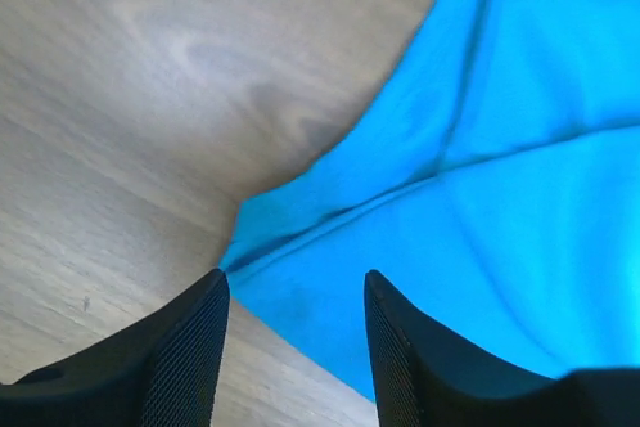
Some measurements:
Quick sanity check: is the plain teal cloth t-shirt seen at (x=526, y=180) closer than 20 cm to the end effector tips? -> yes
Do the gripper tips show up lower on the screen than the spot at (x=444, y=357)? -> no
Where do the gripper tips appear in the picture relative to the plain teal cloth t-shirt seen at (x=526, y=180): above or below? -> below
